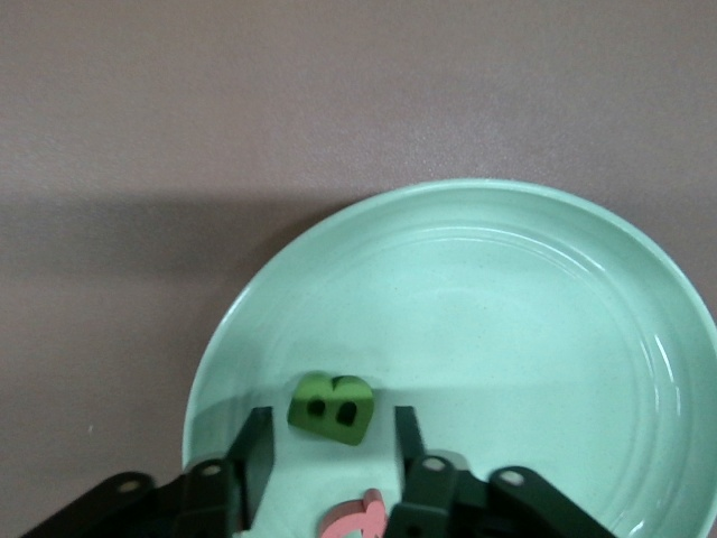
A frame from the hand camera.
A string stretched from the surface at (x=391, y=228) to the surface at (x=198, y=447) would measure 10.2cm.
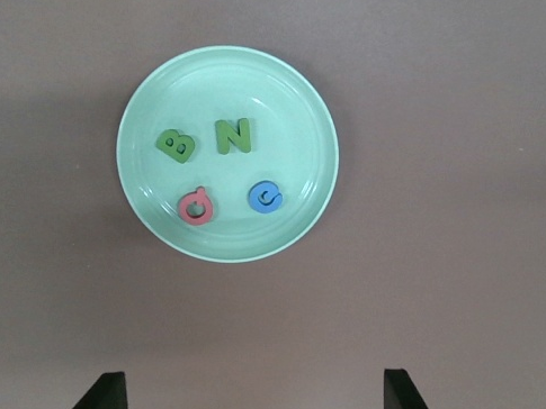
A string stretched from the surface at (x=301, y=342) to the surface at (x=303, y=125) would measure 24.4cm.
